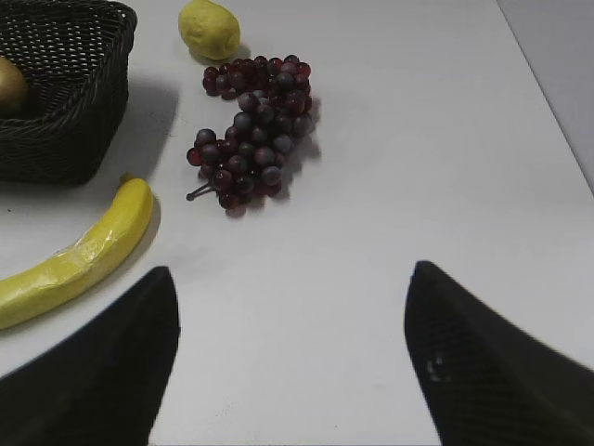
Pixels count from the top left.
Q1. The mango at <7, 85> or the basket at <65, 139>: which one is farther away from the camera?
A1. the mango

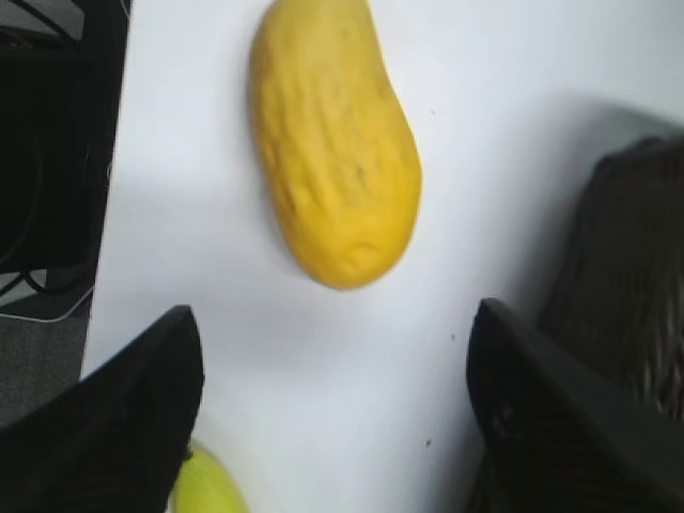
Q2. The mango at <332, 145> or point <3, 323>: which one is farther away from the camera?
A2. point <3, 323>

